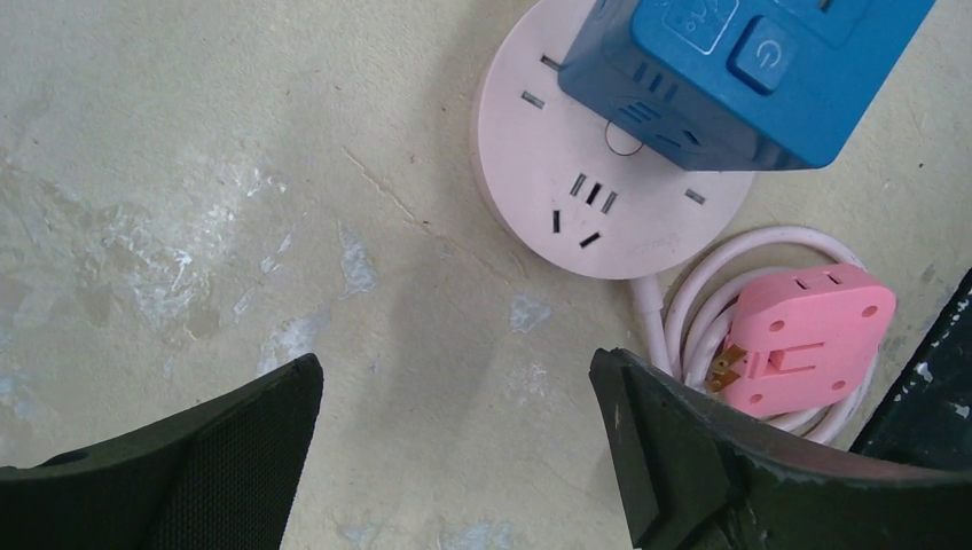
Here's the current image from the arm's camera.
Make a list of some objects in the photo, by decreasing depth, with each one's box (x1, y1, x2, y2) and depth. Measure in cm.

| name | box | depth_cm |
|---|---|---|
| black plastic object | [852, 273, 972, 471] | 23.8 |
| pink power plug | [722, 265, 896, 418] | 18.7 |
| pink round power strip | [472, 0, 754, 280] | 16.6 |
| blue plastic device | [559, 0, 934, 171] | 10.5 |

